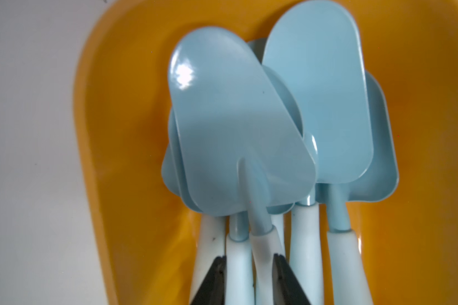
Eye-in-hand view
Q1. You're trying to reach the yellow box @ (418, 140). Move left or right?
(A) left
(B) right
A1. B

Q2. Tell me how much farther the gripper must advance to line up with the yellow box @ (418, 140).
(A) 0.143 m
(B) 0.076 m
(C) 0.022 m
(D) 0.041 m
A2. C

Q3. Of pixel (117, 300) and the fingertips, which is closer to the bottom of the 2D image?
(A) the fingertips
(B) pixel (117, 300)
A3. B

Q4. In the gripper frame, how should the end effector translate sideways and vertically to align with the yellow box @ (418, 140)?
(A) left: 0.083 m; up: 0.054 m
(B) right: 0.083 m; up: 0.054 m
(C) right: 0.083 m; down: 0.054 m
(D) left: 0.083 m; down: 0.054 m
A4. B

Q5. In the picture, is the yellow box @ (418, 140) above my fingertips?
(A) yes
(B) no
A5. A

